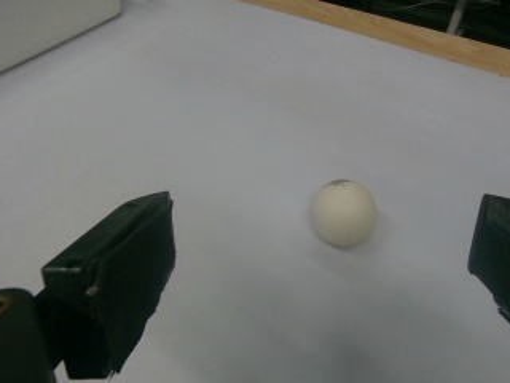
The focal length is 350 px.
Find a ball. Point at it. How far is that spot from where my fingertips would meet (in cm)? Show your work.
Where the fingertips would meet: pixel (313, 211), depth ≈ 11.2 cm
Ball: pixel (343, 213), depth ≈ 19.8 cm
Forward = object depth - fingertip depth = 19.8 - 11.2 = 8.6 cm
Right of the fingertips ≈ 2.4 cm
Down from the fingertips ≈ 0.6 cm
Total distance = √(forward² + right² + down²) = √(8.6² + 2.4² + 0.6²) = 8.9 cm
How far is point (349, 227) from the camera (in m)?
0.197
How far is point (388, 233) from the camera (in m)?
0.231
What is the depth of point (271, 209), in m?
0.243
